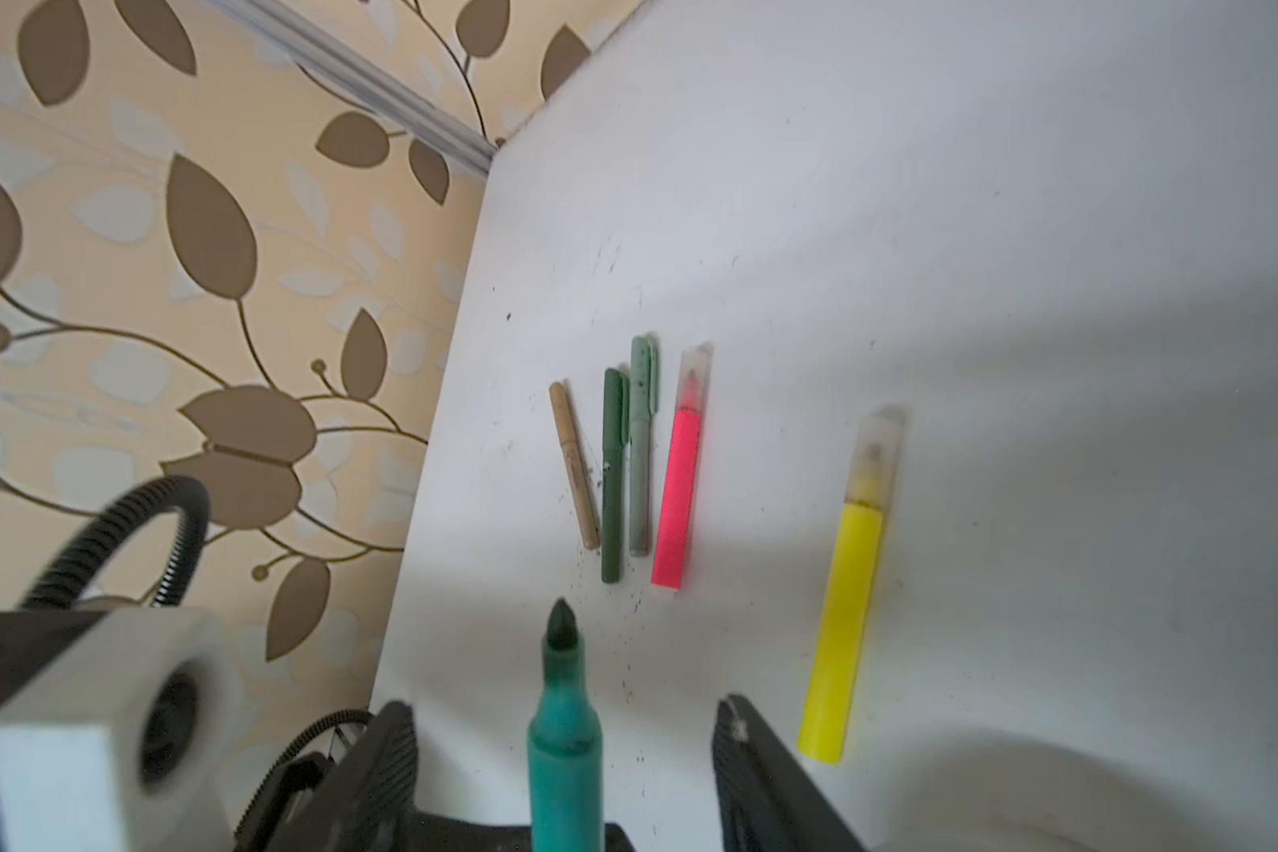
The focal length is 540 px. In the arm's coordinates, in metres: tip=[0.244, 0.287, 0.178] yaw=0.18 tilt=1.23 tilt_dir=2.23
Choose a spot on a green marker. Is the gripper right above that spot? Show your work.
Green marker: pixel (570, 829)
Where the gripper would land: (952, 738)
Offset right in the picture ≈ -0.002 m
Offset up in the picture ≈ -0.014 m
Picture right, in the arm's axes = (cos(yaw), sin(yaw)) = (cos(0.18), sin(0.18)) = (0.984, 0.179)
Picture up, in the arm's axes = (-sin(yaw), cos(yaw)) = (-0.179, 0.984)
Move = offset right × picture right + offset up × picture up = -0.002 × (0.984, 0.179) + (-0.014) × (-0.179, 0.984) = (0.001, -0.014) m
Target = tip + move = (0.244, 0.287) + (0.001, -0.014) = (0.245, 0.273) m
Length of the move = √(0.001² + (-0.014)²) = 0.014 m
Lined up (within 0.02 m)? 0.014 < 0.02, so yes
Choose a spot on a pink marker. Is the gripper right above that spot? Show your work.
Pink marker: pixel (698, 356)
Where the gripper would land: (952, 738)
Offset right in the picture ≈ -0.073 m
Offset up in the picture ≈ 0.190 m
Picture right, in the arm's axes = (cos(yaw), sin(yaw)) = (cos(0.18), sin(0.18)) = (0.984, 0.179)
Picture up, in the arm's axes = (-sin(yaw), cos(yaw)) = (-0.179, 0.984)
Move = offset right × picture right + offset up × picture up = -0.073 × (0.984, 0.179) + 0.190 × (-0.179, 0.984) = (-0.106, 0.174) m
Target = tip + move = (0.244, 0.287) + (-0.106, 0.174) = (0.138, 0.461) m
Length of the move = √((-0.106)² + 0.174²) = 0.204 m
Lined up (within 0.02 m)? 0.204 ≥ 0.02, so no
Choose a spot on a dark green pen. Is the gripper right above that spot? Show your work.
Dark green pen: pixel (612, 372)
Where the gripper would land: (952, 738)
Offset right in the picture ≈ -0.138 m
Offset up in the picture ≈ 0.212 m
Picture right, in the arm's axes = (cos(yaw), sin(yaw)) = (cos(0.18), sin(0.18)) = (0.984, 0.179)
Picture up, in the arm's axes = (-sin(yaw), cos(yaw)) = (-0.179, 0.984)
Move = offset right × picture right + offset up × picture up = -0.138 × (0.984, 0.179) + 0.212 × (-0.179, 0.984) = (-0.174, 0.184) m
Target = tip + move = (0.244, 0.287) + (-0.174, 0.184) = (0.070, 0.471) m
Length of the move = √((-0.174)² + 0.184²) = 0.253 m
Lined up (within 0.02 m)? 0.253 ≥ 0.02, so no
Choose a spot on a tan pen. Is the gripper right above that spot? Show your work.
Tan pen: pixel (559, 392)
Where the gripper would land: (952, 738)
Offset right in the picture ≈ -0.203 m
Offset up in the picture ≈ 0.230 m
Picture right, in the arm's axes = (cos(yaw), sin(yaw)) = (cos(0.18), sin(0.18)) = (0.984, 0.179)
Picture up, in the arm's axes = (-sin(yaw), cos(yaw)) = (-0.179, 0.984)
Move = offset right × picture right + offset up × picture up = -0.203 × (0.984, 0.179) + 0.230 × (-0.179, 0.984) = (-0.241, 0.190) m
Target = tip + move = (0.244, 0.287) + (-0.241, 0.190) = (0.003, 0.477) m
Length of the move = √((-0.241)² + 0.190²) = 0.307 m
Lined up (within 0.02 m)? 0.307 ≥ 0.02, so no
